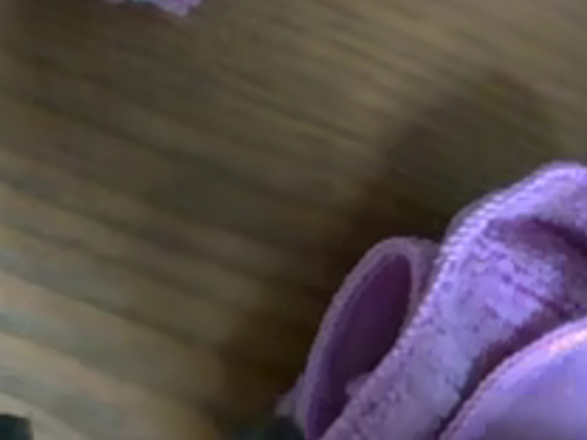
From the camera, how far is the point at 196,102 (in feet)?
0.749

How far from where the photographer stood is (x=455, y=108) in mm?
260

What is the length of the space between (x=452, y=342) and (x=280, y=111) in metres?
0.071

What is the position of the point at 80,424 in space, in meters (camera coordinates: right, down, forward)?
(-0.052, 0.049, 0.221)

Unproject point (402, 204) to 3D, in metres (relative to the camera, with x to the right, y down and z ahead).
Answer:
(0.028, -0.005, 0.255)

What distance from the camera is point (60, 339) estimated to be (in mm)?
218

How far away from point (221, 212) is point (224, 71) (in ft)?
0.117

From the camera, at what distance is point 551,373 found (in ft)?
0.706

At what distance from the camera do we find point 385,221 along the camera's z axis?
25.3 cm

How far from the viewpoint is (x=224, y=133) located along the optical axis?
232 mm

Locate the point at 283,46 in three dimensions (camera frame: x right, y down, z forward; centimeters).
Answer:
(-0.3, -4.5, 23.8)

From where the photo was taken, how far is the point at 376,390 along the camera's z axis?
20.8 cm

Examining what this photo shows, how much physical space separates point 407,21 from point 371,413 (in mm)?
106

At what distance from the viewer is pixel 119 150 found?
0.724 ft

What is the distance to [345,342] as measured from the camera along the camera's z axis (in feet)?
0.763
